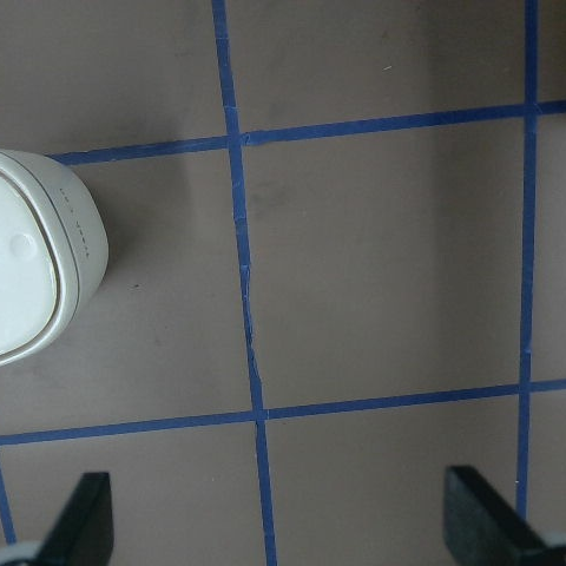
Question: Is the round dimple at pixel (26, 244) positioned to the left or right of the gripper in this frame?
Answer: left

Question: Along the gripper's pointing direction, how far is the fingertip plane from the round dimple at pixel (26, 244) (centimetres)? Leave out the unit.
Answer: 16.1

